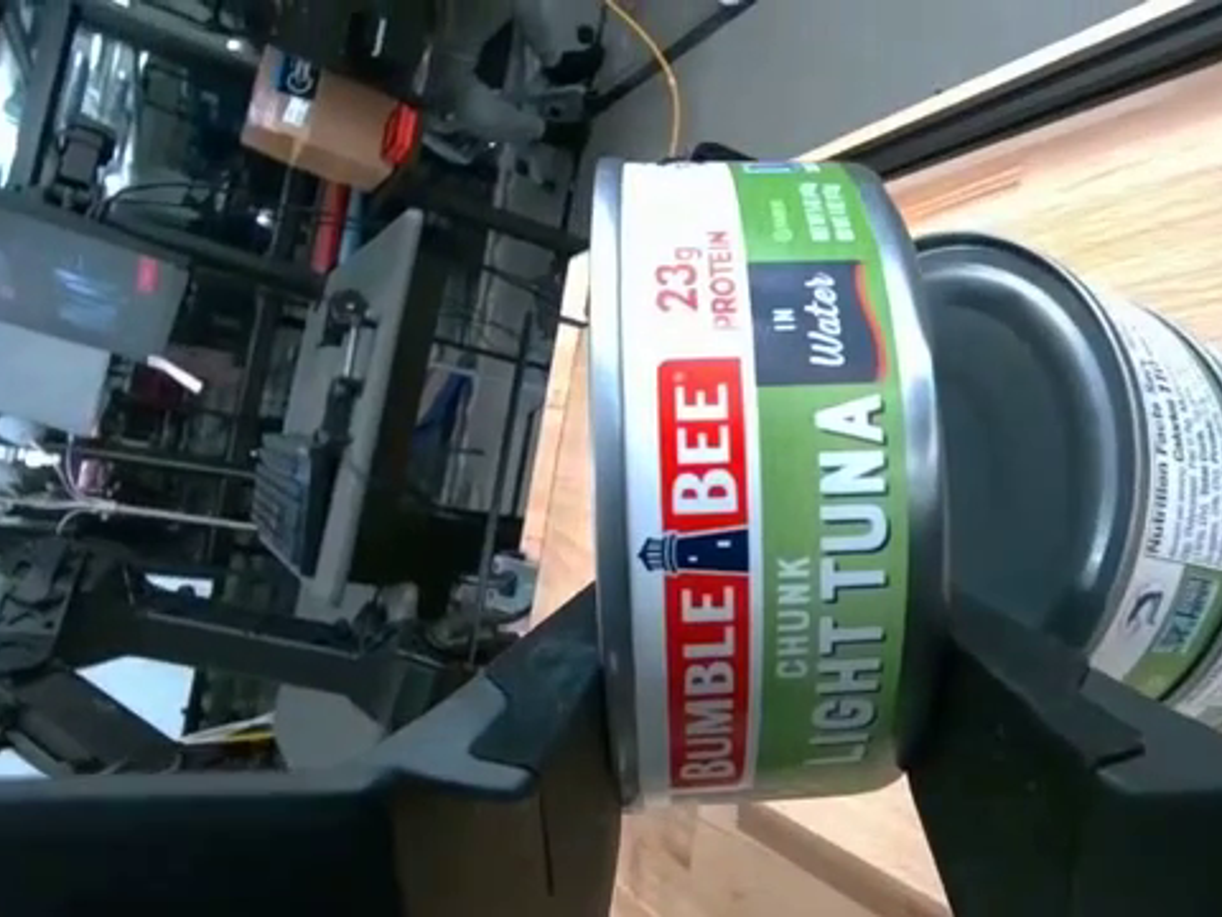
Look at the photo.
From one end to the other, the Bumble Bee tin is roughly 7.0 centimeters.
The Bumble Bee tin is approximately 3.2 centimeters in width.
The photo places the Bumble Bee tin at a depth of 7.6 centimeters.
